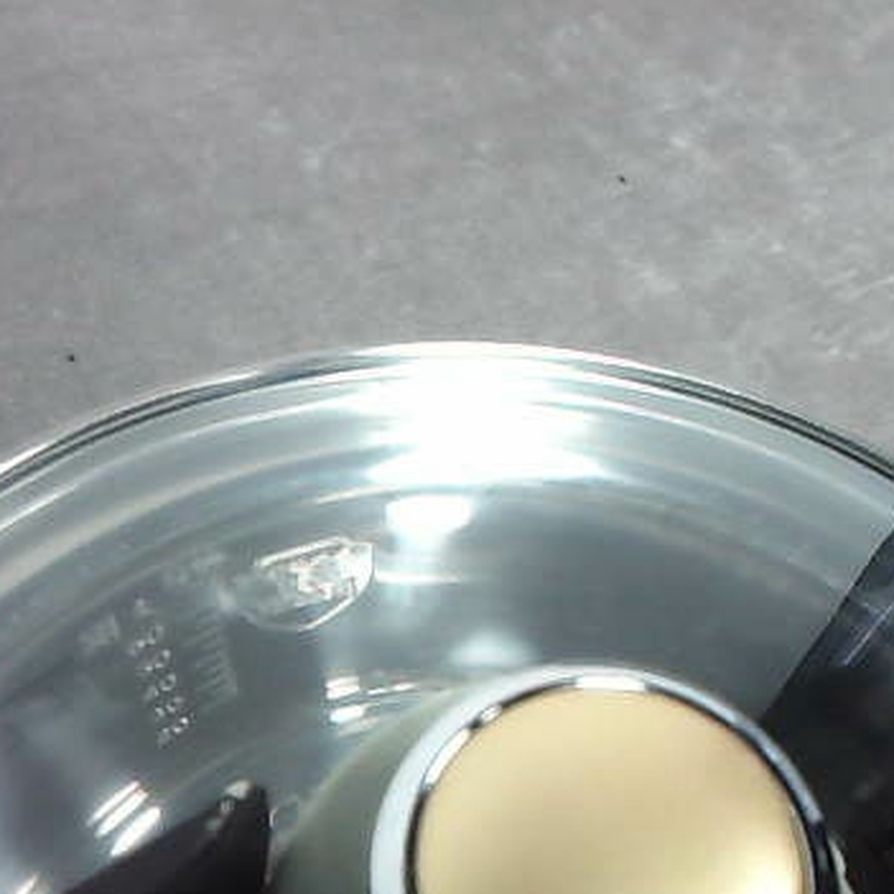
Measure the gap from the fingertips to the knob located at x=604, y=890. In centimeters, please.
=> 2.7 centimeters
